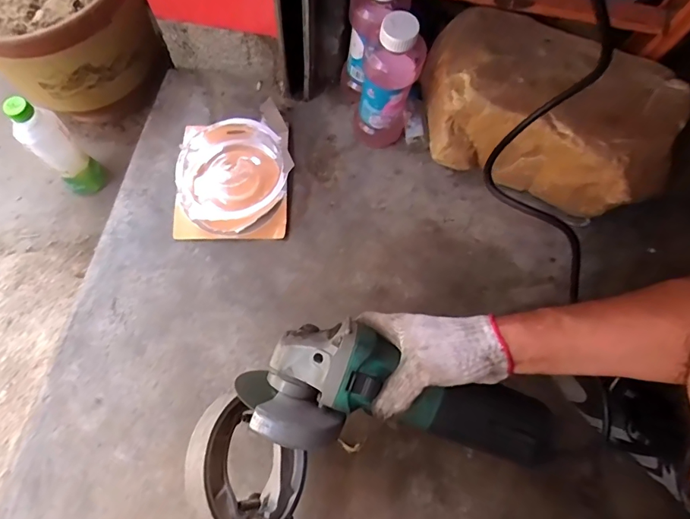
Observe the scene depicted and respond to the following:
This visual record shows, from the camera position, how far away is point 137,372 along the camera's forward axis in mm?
535

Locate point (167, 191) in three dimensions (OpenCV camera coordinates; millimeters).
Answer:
(-253, -96, 615)

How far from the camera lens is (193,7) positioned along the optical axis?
0.58 meters

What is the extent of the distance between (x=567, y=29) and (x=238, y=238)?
1.693ft

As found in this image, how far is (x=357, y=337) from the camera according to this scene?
39.0 cm

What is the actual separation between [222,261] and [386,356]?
0.30 meters

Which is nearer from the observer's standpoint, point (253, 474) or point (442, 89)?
point (253, 474)

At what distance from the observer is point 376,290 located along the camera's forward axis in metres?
0.59

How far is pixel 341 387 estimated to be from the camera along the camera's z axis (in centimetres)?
37.7

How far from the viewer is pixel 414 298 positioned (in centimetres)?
58.4

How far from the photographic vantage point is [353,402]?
1.258ft

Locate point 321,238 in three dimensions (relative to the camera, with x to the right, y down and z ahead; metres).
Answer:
(-0.033, -0.029, 0.612)

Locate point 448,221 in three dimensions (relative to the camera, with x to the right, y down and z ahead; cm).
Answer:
(14.5, -5.3, 63.2)

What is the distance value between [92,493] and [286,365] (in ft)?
1.03

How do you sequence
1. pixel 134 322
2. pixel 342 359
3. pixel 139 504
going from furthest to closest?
pixel 134 322 → pixel 139 504 → pixel 342 359

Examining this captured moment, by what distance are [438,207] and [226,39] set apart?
0.39m

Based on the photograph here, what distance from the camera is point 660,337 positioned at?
353 mm

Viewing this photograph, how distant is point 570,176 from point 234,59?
49.8 cm

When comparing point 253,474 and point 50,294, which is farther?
point 50,294

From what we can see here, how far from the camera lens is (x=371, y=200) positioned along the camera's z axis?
63.4 centimetres

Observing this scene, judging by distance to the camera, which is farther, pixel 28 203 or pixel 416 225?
pixel 28 203

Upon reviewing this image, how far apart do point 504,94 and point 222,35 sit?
39.0 cm

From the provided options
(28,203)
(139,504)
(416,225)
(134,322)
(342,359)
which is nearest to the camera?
(342,359)
